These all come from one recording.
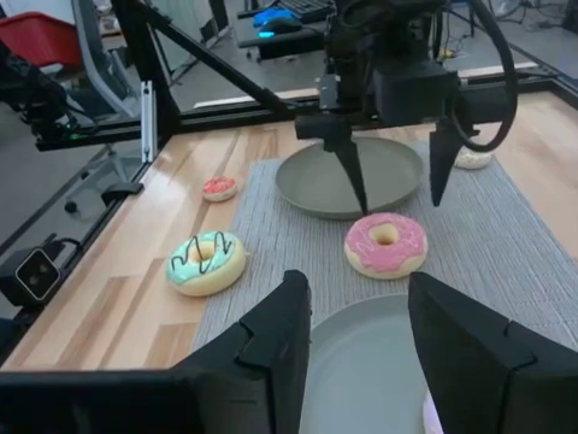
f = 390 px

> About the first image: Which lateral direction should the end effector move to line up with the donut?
right
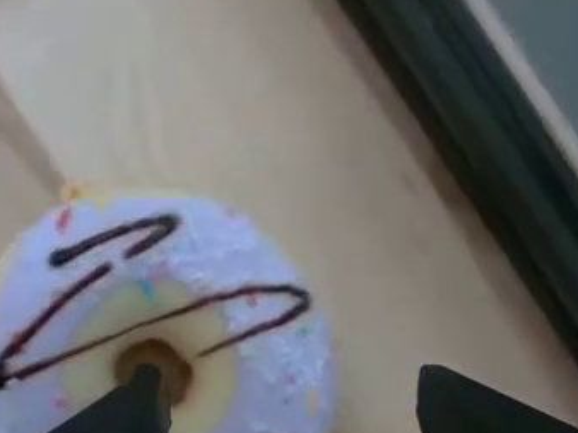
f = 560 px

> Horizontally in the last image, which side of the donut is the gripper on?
right
